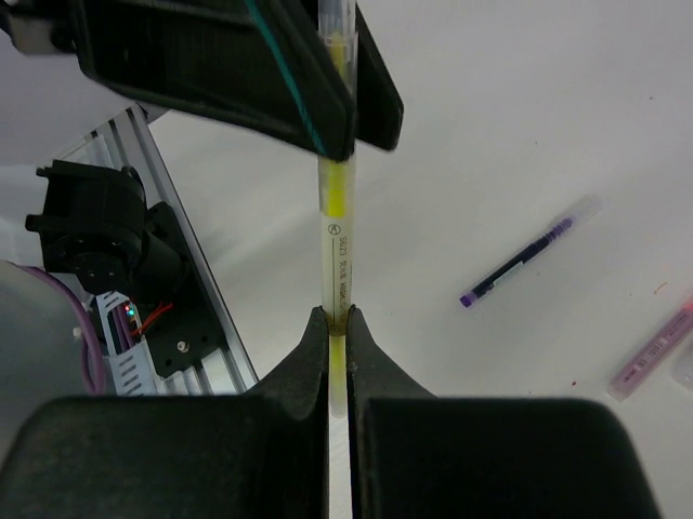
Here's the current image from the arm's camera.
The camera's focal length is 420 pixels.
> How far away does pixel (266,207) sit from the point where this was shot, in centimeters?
44.9 cm
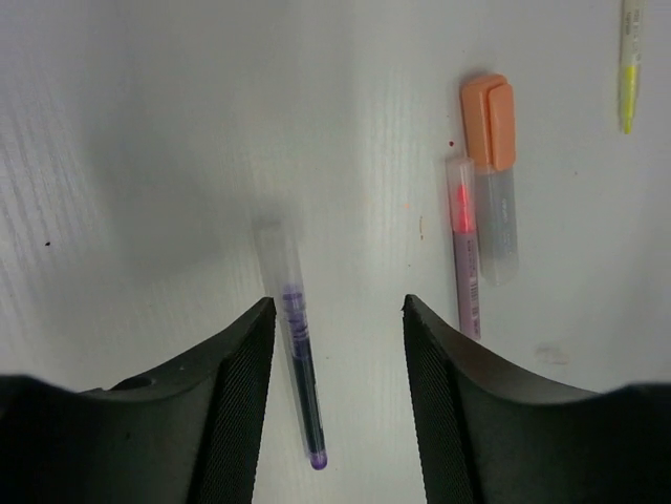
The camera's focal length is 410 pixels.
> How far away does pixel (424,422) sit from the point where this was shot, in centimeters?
11.0 cm
